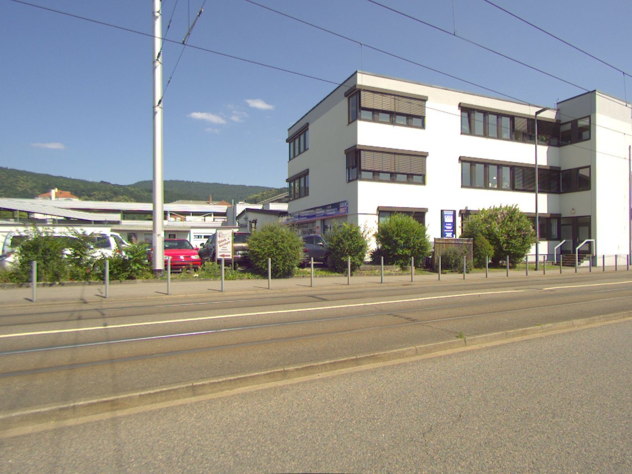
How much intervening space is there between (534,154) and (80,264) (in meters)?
29.8

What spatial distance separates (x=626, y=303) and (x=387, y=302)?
5.44 meters

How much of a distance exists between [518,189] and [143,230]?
38.8 meters

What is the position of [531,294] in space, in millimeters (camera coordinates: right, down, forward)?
(5826, 1484, 10513)

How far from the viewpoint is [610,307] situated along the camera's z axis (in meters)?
8.51

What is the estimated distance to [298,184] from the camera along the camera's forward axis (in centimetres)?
3222

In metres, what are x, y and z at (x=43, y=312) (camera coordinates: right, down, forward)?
(-5.26, 1.40, 7.49)

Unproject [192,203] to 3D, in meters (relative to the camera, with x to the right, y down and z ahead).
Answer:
(-23.64, -6.12, 74.66)

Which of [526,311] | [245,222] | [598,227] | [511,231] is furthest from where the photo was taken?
[245,222]

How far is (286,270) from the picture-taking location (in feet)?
50.4

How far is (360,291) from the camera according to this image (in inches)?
424

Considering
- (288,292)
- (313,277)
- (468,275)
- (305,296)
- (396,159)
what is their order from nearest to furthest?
(305,296), (288,292), (313,277), (468,275), (396,159)

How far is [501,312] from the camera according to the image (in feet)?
25.2

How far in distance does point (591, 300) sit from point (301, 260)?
10.8m

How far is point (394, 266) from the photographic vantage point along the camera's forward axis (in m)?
19.1

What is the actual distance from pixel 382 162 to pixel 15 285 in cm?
1871

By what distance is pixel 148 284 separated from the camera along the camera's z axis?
11611 mm

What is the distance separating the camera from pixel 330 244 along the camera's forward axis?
660 inches

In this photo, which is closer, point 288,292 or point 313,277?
point 288,292

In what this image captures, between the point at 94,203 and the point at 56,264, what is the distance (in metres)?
64.6

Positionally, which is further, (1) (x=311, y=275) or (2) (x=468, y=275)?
(2) (x=468, y=275)

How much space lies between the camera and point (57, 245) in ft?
38.0

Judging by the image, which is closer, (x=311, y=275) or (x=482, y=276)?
(x=311, y=275)
